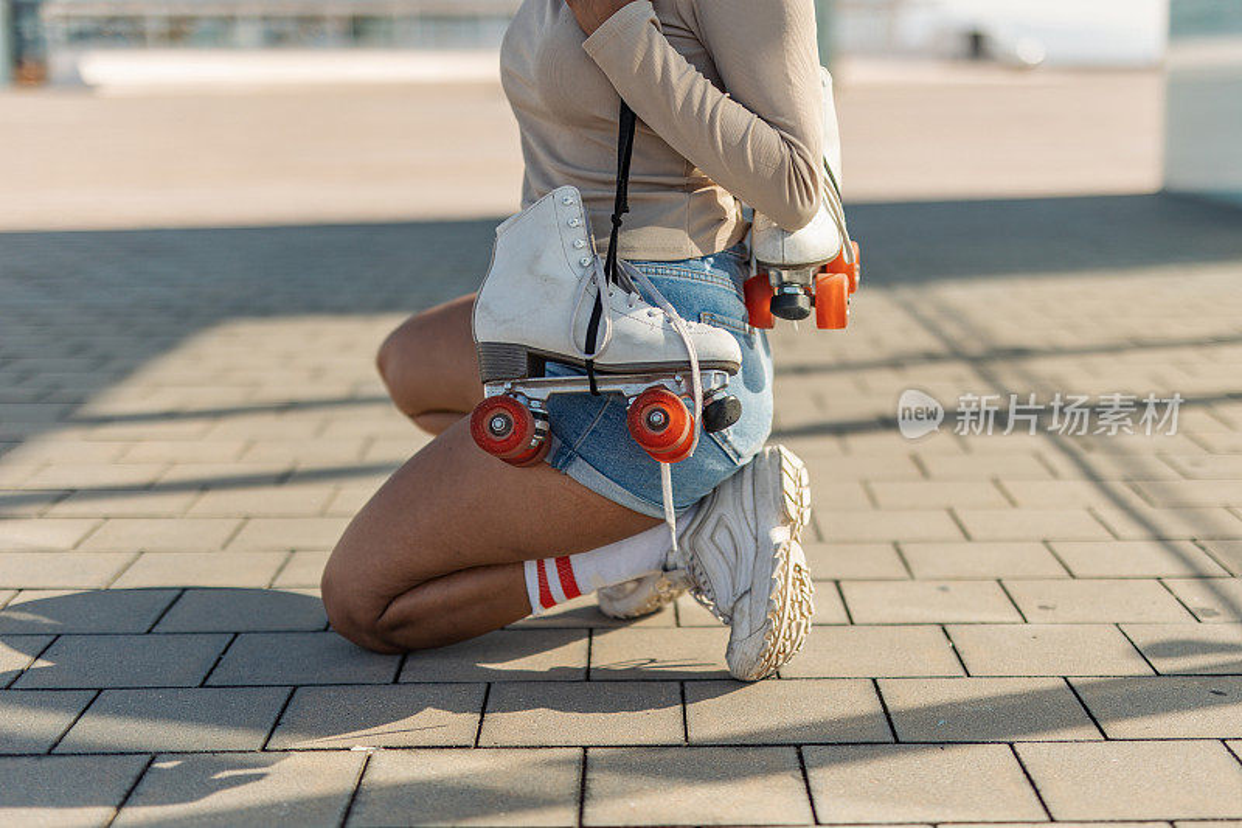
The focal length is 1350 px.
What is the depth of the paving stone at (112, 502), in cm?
354.1
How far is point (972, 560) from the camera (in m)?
3.090
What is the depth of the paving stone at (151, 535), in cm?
330.5
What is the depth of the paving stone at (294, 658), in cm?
256.2
